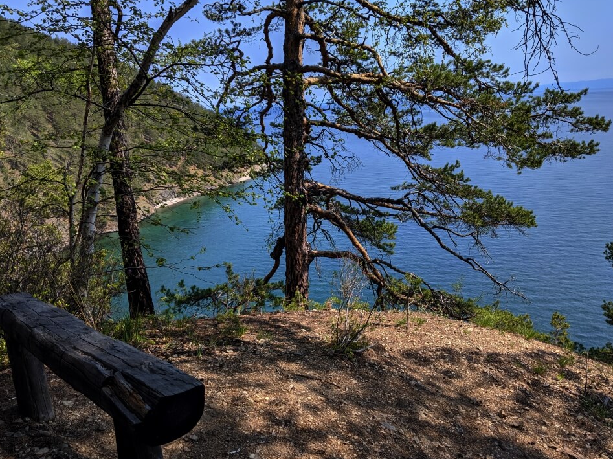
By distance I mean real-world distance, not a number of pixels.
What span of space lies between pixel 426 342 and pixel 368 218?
4.30 m

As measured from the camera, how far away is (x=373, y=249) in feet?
50.9

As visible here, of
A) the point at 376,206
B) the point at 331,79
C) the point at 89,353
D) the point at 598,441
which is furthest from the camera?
the point at 376,206

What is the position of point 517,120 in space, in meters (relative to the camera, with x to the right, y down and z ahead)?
(3.49, -1.80, 7.26)

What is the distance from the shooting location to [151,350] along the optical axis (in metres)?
4.46

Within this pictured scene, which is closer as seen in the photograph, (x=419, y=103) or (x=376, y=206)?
(x=419, y=103)

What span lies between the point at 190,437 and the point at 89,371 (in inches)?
53.3

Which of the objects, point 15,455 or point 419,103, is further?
point 419,103

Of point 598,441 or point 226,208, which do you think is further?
point 226,208

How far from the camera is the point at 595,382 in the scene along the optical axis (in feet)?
17.3

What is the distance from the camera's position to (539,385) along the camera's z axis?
4979 millimetres

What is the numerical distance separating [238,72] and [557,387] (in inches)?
208

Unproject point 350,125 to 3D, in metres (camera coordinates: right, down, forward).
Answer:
(0.92, -2.17, 9.14)

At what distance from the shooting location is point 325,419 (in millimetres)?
3548

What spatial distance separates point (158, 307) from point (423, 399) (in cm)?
1083

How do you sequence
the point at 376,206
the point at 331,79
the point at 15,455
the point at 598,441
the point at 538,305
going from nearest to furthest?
1. the point at 15,455
2. the point at 598,441
3. the point at 331,79
4. the point at 376,206
5. the point at 538,305

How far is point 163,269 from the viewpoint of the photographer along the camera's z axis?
76.4 ft

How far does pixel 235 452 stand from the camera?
116 inches

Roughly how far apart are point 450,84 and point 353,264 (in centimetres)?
379

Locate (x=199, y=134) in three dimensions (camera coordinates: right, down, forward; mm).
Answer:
(-1338, -1176, 5434)

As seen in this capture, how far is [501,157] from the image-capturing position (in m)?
7.92

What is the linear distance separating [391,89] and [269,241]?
4.72 meters

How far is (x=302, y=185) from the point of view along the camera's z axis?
795 centimetres
